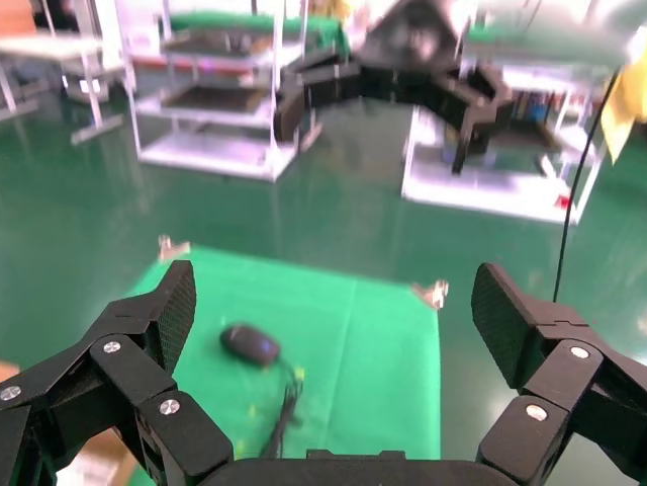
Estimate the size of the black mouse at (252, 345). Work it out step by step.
Actual size ≈ 9.3 cm
Opposite edges: (223, 330), (276, 357)
Apparent size = √((276 - 223)² + (357 - 330)²) = 59 px
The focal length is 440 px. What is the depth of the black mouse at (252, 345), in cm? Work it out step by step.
Distance = focal length × actual size / apparent size = 440 × 9.3 / 59 = 69.4 cm
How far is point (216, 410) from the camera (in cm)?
59.6
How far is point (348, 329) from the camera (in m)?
0.72
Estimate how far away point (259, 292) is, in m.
0.78
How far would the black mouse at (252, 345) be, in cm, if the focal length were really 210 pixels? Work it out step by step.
Distance = focal length × actual size / apparent size = 210 × 9.3 / 59 = 33.1 cm
